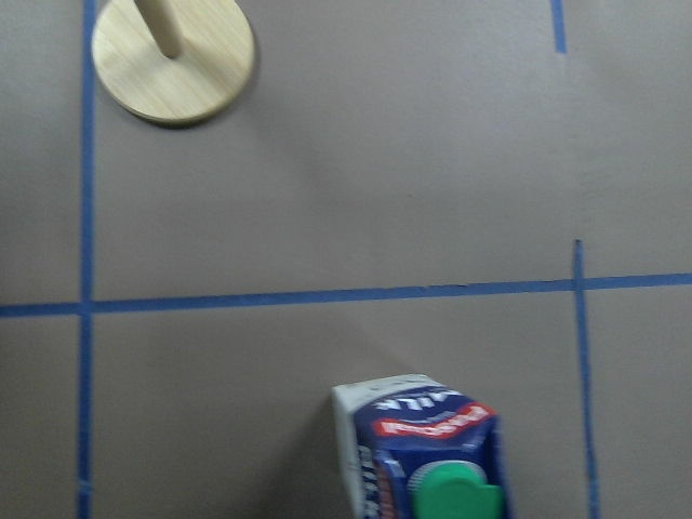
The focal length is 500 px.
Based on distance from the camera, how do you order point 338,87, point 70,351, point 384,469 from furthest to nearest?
point 338,87 → point 70,351 → point 384,469

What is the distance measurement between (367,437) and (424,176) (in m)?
0.239

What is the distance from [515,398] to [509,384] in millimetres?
12

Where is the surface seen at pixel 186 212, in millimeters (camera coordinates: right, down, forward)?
(-128, -40, 402)

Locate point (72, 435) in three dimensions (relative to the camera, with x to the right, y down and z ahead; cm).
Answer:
(-20.6, 13.0, 37.8)

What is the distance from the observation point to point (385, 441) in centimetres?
23.4

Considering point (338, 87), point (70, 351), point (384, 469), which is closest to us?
point (384, 469)

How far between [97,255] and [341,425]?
9.03 inches

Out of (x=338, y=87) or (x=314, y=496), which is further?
(x=338, y=87)

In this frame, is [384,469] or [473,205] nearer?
[384,469]

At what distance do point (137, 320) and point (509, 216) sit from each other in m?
0.314

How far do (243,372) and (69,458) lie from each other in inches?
5.61

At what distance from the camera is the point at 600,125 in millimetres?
443

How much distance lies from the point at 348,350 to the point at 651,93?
355mm

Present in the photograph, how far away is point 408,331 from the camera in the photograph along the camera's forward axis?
1.347 feet

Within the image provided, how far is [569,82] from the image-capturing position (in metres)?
0.444

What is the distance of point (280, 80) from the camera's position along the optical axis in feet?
1.377

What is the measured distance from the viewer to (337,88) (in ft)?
1.390

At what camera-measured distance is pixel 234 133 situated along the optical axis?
1.350 feet

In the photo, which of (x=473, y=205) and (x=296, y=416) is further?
(x=473, y=205)

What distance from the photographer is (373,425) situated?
0.255m

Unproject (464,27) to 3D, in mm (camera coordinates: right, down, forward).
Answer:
(103, -206, 440)

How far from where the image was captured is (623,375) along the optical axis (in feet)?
1.392
